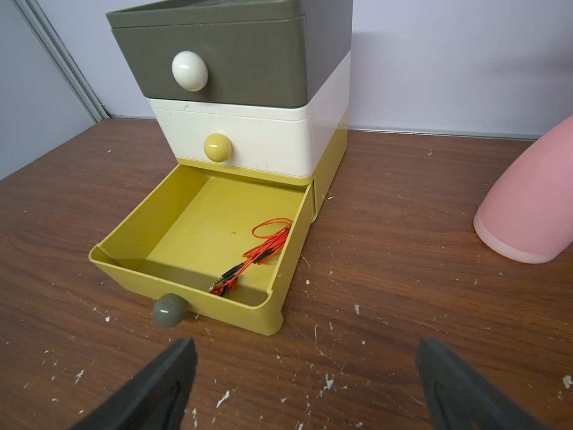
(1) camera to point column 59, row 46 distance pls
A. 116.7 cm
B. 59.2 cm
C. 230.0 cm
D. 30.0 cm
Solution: B
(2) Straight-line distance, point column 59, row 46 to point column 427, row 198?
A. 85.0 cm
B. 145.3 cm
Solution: A
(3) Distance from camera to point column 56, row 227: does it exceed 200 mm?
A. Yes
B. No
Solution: A
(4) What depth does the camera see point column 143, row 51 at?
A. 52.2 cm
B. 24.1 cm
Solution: B
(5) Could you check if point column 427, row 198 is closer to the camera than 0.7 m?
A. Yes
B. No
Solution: A
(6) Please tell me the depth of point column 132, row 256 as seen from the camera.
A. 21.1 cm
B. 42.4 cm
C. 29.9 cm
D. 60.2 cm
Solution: C
